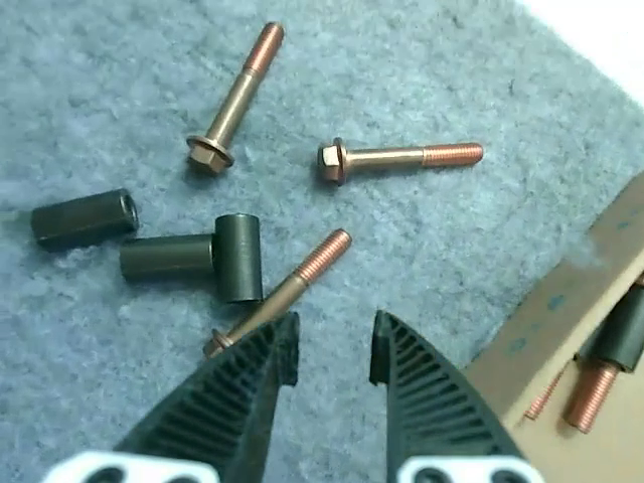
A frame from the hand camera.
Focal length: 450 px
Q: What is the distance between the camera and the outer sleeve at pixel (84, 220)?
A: around 6.9 in
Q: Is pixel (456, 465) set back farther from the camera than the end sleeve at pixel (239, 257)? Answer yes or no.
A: no
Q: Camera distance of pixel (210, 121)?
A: around 7.9 in
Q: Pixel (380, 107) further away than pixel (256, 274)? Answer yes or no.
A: yes
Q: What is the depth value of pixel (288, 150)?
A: around 8.0 in
